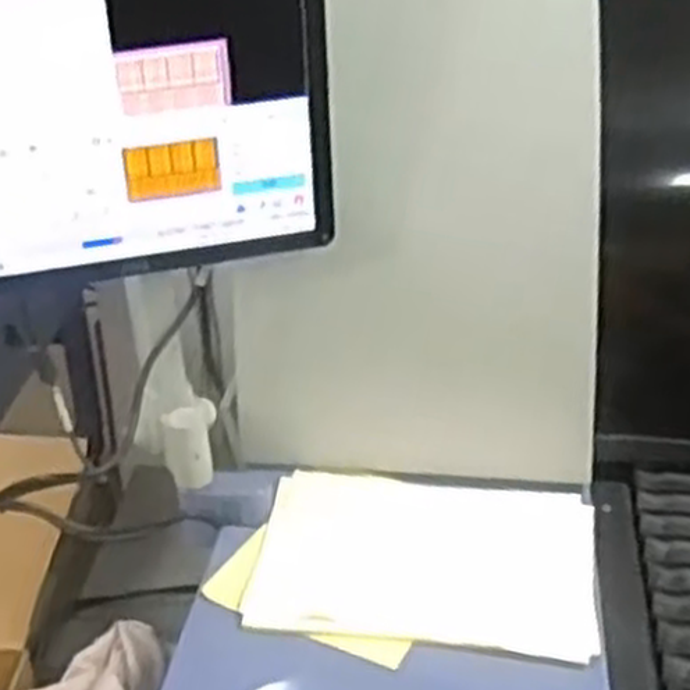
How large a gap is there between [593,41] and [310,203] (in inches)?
11.70

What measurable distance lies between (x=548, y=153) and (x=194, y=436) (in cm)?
43.6

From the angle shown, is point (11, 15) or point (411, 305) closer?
point (11, 15)

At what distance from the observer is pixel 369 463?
3.834 feet

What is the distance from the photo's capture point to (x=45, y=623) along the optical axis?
1695 mm

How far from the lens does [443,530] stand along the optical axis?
1.115 metres

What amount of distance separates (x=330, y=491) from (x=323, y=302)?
7.89 inches

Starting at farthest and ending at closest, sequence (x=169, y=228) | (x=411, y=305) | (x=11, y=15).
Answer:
(x=411, y=305) > (x=169, y=228) > (x=11, y=15)

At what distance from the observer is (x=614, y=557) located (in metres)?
1.070

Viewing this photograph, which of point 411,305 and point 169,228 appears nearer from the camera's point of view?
point 169,228

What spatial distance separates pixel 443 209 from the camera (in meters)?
1.089

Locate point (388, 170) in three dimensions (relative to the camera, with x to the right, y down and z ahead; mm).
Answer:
(40, -167, 1073)

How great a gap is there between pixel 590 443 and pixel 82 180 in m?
0.565

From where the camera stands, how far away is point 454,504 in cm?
115.1

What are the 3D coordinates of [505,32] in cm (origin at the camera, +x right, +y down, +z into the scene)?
(14.3, -28.3, 102.7)

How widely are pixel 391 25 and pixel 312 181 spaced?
0.162m

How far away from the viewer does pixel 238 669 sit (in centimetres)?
93.0

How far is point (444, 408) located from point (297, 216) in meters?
0.277

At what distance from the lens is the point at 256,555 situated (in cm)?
106.8

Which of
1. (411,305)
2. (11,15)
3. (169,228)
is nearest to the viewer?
(11,15)

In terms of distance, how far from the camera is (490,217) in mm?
1090

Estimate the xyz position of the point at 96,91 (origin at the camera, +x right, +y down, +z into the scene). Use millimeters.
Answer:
(-207, -211, 909)
